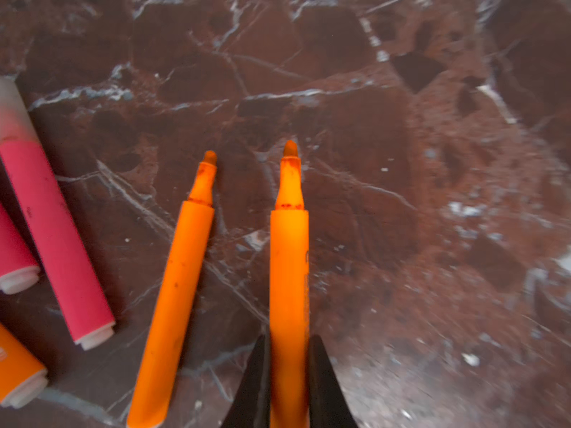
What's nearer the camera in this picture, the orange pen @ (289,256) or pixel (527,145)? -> orange pen @ (289,256)
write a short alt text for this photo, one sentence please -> orange and pink markers lie on a reddish-brown stone surface, with a dark gripper at the bottom edge.
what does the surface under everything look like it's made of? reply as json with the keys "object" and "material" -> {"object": "surface", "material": "marble or similar polished stone"}
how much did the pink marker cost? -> can't tell from the photo
